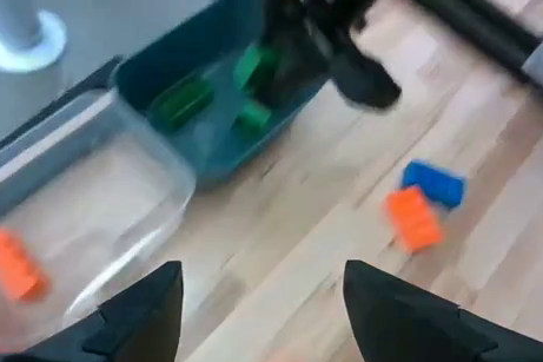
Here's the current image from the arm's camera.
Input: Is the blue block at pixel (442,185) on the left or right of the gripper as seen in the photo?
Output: right
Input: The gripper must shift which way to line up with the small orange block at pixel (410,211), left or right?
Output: right
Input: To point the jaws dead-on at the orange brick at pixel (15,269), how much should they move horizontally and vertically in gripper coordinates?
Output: left by 19.5 cm, then down by 10.2 cm
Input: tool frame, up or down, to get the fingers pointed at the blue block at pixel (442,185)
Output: down
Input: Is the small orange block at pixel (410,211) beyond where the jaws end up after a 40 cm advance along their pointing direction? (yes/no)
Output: no
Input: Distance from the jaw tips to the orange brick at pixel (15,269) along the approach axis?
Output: 19.6 cm
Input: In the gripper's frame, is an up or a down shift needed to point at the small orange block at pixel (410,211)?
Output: down
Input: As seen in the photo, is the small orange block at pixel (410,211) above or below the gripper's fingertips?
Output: above
